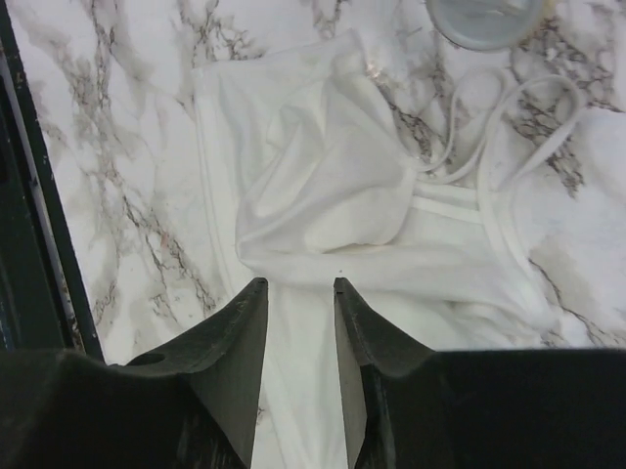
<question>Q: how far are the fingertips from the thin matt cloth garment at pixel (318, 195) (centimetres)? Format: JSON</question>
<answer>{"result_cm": 10.0}</answer>
